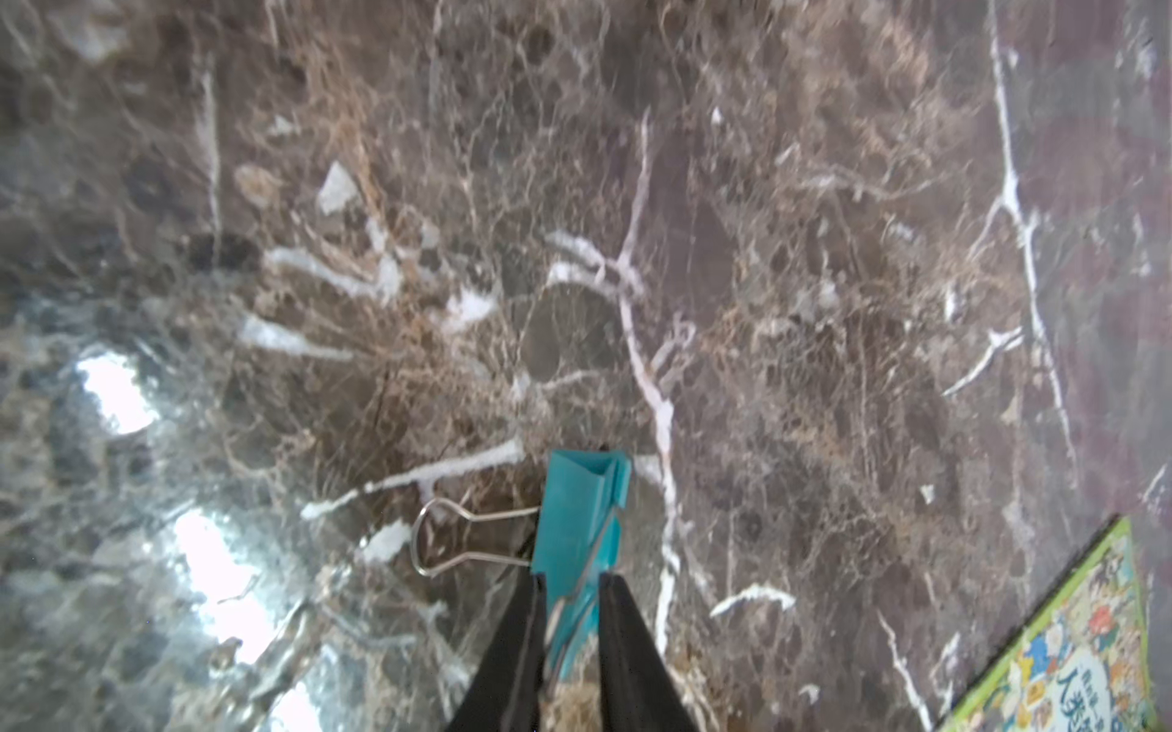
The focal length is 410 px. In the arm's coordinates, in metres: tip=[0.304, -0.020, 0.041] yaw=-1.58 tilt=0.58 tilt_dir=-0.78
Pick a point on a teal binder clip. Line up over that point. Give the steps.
Teal binder clip: pixel (588, 479)
Where the gripper would land: (547, 563)
Gap right in the picture ≈ 0.011 m
Gap up in the picture ≈ 0.021 m
Picture right, in the arm's axes = (cos(yaw), sin(yaw)) = (cos(-1.58), sin(-1.58)) = (-0.009, -1.000)
Picture up, in the arm's axes = (-sin(yaw), cos(yaw)) = (1.000, -0.009)
Move = gap right × picture right + gap up × picture up = 0.011 × (-0.009, -1.000) + 0.021 × (1.000, -0.009) = (0.021, -0.011) m
Target = tip + move = (0.304, -0.020) + (0.021, -0.011) = (0.325, -0.031) m
Length of the move = √(0.021² + (-0.011)²) = 0.024 m
Lined up to begin with (within 0.02 m)? 0.024 ≥ 0.02, so no
